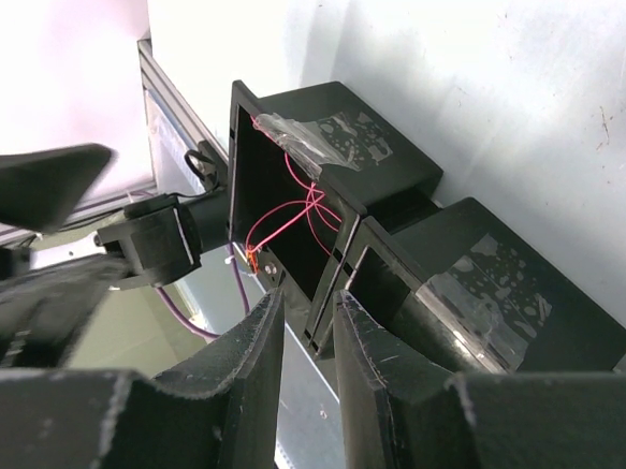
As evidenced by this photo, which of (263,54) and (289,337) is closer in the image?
(263,54)

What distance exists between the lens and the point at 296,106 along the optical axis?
25.1cm

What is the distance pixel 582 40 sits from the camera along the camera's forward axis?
0.545 feet

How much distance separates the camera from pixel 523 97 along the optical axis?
192 mm

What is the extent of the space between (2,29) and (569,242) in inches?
24.85

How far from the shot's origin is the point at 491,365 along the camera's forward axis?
0.156 meters

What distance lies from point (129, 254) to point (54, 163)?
0.665ft

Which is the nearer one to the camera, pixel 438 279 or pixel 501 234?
pixel 438 279

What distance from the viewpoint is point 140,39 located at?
1.987ft

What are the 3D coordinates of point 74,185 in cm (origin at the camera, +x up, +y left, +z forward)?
(2.8, 13.4, 23.5)

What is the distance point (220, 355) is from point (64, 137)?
69.6 cm

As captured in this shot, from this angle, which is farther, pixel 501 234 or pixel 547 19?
pixel 501 234

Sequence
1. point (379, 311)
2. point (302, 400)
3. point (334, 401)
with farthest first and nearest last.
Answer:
point (302, 400)
point (334, 401)
point (379, 311)

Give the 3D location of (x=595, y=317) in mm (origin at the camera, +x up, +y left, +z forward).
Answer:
(-38, -128, 188)

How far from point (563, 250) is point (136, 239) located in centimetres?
35.9

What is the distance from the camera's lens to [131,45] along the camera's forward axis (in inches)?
23.87

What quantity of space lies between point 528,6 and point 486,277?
0.117 m

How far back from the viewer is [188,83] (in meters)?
0.507

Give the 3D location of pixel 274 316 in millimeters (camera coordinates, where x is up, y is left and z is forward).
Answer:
(-21, 10, 109)

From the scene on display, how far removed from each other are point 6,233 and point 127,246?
425 mm

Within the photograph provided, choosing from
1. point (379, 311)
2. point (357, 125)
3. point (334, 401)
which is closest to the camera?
point (357, 125)

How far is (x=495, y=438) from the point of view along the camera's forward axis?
0.030 m

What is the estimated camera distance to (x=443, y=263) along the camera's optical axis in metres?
0.190
